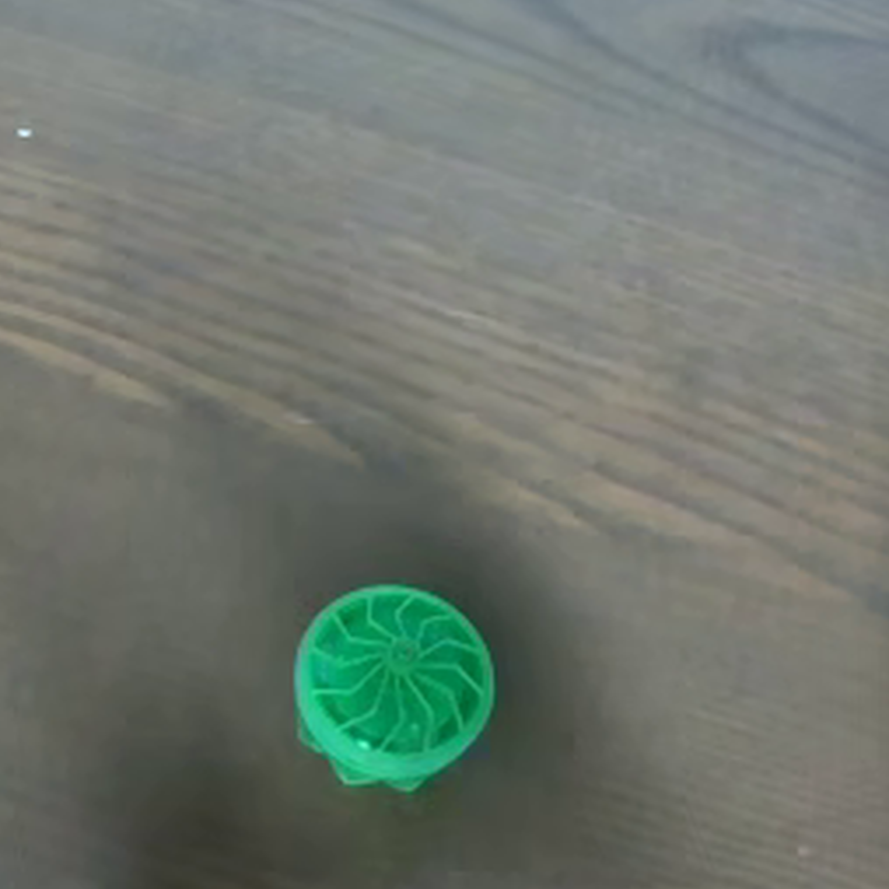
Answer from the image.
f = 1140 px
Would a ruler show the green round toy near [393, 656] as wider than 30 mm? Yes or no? yes
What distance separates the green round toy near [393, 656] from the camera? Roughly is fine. 295 mm
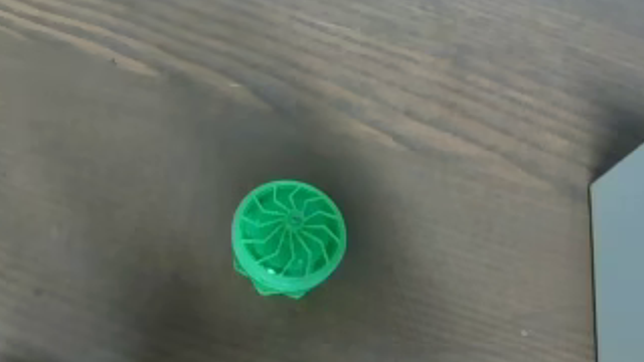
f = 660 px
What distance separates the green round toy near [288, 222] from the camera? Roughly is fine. 295 mm
